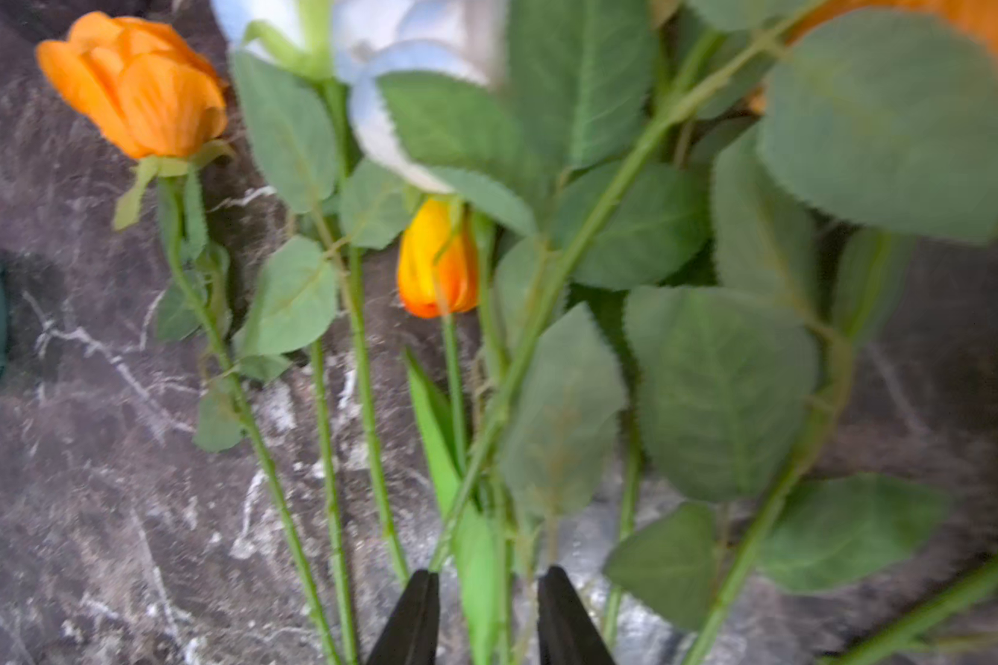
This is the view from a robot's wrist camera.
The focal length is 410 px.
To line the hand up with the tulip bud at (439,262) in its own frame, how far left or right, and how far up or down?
Left: 1.6 cm, up: 5.3 cm
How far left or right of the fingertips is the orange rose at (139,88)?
Left: 16.5 cm
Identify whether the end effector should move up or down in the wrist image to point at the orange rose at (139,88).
Up
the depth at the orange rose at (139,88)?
~19.3 cm
